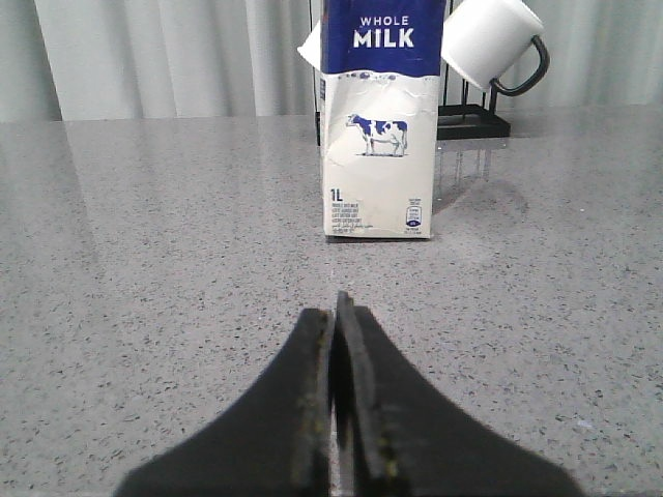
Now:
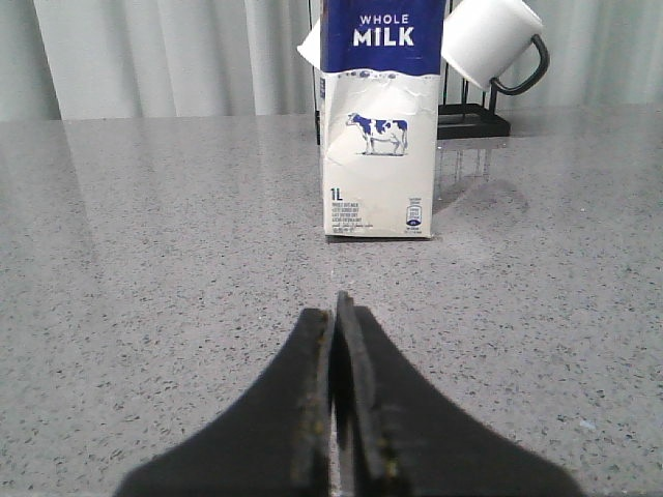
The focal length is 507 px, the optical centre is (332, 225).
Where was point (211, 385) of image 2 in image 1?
[212, 385]
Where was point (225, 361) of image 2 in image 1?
[225, 362]
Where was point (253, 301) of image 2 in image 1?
[253, 302]
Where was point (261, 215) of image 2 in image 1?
[261, 216]
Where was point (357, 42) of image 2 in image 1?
[358, 44]
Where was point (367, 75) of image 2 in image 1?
[367, 76]
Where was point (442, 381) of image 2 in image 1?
[441, 381]
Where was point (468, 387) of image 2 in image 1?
[467, 387]
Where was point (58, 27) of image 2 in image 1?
[59, 28]
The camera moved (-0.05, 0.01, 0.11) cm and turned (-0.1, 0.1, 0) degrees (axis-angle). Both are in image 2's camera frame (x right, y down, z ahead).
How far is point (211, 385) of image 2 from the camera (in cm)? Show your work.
In image 1: (212, 385)
Lens distortion: small
With the camera's turn undone = (212, 385) rotated by (0.1, -0.1, 0) degrees = (211, 384)
Shift in y = 384 - 385 = -1 px, too small to triangulate
Depth by eye ≈ 23.0 cm
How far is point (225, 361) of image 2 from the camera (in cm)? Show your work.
In image 1: (225, 362)
Lens distortion: small
With the camera's turn undone = (225, 362) rotated by (0.1, -0.1, 0) degrees = (224, 361)
Shift in x = 224 - 225 = -1 px, too small to triangulate
Depth by eye ≈ 24.4 cm
